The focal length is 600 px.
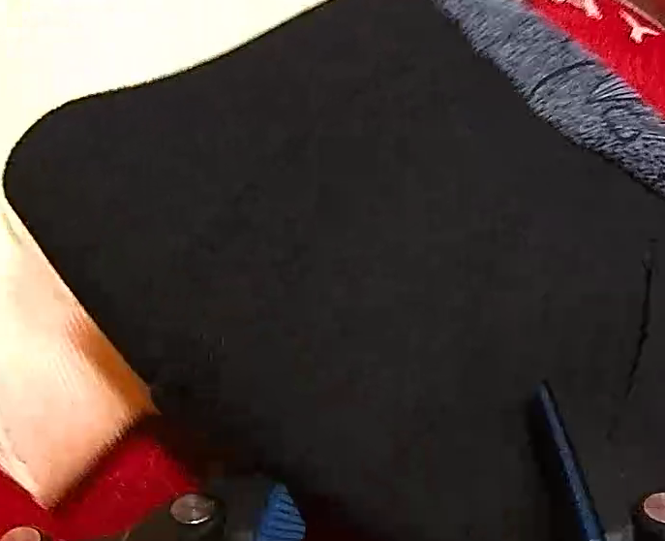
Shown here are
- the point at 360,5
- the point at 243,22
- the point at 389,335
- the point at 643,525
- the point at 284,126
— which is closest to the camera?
the point at 643,525

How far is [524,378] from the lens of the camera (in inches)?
4.71

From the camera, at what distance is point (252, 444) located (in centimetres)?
10.4

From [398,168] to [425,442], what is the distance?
6.7cm

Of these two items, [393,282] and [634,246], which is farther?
[634,246]

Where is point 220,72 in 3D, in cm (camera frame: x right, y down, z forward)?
(-3.0, -5.0, 14.6)

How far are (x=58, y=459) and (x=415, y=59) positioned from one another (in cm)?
14.0

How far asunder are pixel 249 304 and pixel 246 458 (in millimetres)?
29

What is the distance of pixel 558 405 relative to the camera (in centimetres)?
10.3

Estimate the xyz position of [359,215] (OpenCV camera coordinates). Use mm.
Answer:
(6, -12, 133)

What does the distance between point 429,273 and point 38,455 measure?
0.097m

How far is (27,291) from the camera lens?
13.6cm

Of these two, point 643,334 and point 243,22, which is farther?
point 243,22

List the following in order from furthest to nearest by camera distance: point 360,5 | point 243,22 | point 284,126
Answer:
point 243,22
point 360,5
point 284,126

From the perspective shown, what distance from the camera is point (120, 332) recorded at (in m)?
0.111

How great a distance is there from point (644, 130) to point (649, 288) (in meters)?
0.056

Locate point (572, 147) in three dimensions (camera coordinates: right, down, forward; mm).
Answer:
(72, -37, 167)

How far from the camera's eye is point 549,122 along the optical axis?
0.170m

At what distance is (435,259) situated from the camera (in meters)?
0.132

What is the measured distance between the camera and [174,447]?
0.423ft

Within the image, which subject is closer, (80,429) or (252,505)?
(252,505)

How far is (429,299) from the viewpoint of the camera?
0.126m

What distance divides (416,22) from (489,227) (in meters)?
0.073
